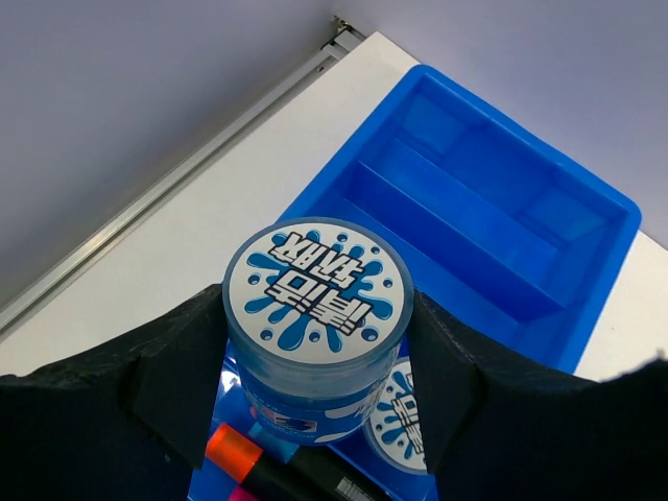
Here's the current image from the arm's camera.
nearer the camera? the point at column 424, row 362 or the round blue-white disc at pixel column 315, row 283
the point at column 424, row 362
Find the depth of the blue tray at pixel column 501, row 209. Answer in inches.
around 14.3 inches
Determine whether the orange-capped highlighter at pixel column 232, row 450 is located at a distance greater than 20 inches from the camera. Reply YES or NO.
NO
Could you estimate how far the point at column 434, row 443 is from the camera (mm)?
around 103 millimetres
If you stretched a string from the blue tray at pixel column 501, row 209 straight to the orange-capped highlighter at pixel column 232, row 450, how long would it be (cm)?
around 29.0 centimetres
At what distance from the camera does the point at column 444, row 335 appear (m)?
around 0.099 metres
